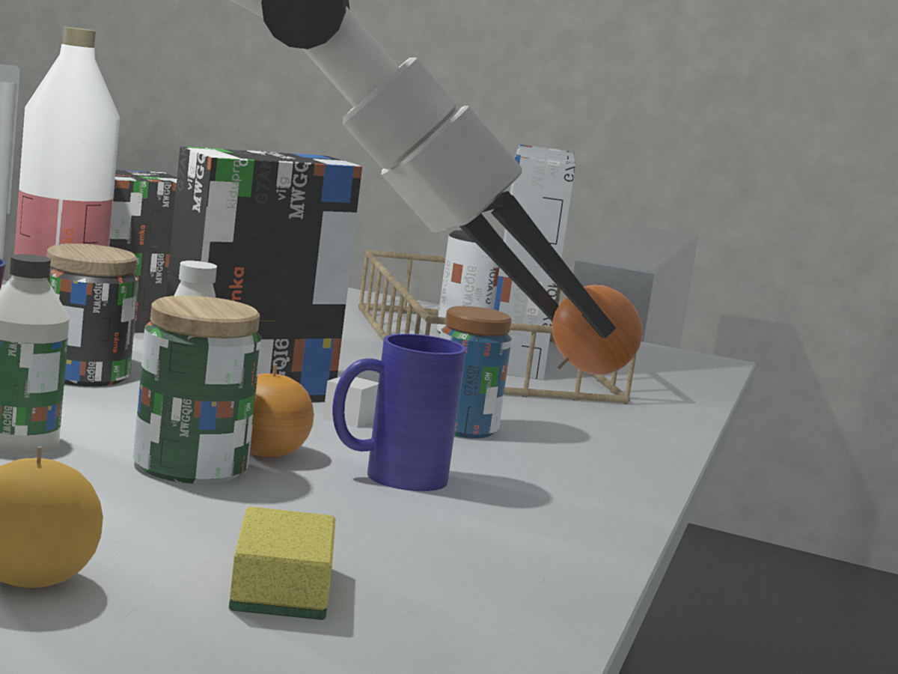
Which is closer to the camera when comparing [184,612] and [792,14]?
[184,612]

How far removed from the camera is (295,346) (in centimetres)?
141.5

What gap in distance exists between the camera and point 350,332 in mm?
1762

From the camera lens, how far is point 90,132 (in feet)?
4.696

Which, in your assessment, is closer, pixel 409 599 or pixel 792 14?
pixel 409 599

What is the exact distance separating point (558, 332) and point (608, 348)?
0.037 m

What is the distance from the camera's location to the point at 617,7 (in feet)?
10.992

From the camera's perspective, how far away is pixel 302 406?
4.066ft

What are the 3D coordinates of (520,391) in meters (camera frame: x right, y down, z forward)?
(0.073, 0.055, 1.567)

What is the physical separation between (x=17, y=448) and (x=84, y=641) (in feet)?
1.129

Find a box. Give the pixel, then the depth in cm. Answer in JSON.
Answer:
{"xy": [273, 248], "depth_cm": 137.7}

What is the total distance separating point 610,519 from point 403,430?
178 millimetres

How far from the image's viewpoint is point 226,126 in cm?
375.9

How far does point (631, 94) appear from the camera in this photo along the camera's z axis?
3.367 m

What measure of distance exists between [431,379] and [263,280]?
0.814ft

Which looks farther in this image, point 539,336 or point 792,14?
point 792,14

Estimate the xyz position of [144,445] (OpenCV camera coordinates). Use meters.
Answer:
(-0.231, 0.082, 1.168)

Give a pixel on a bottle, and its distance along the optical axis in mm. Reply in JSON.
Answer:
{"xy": [31, 358], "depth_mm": 1168}

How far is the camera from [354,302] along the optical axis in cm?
193.7
